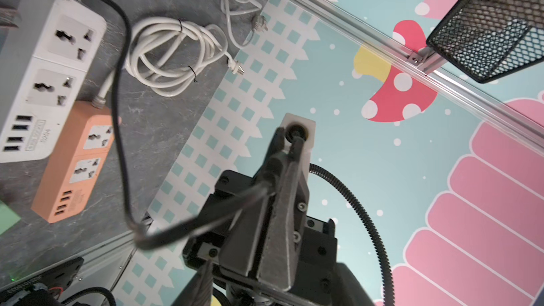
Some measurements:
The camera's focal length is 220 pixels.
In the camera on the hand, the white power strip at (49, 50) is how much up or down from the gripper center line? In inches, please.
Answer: up: 2.9
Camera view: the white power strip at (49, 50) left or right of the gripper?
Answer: left
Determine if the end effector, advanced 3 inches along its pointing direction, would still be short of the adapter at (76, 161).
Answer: Yes.
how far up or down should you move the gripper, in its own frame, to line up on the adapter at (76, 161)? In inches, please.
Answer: down: 2.0
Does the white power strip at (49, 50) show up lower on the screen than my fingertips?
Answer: No.
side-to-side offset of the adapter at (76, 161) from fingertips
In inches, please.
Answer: left: 9.7
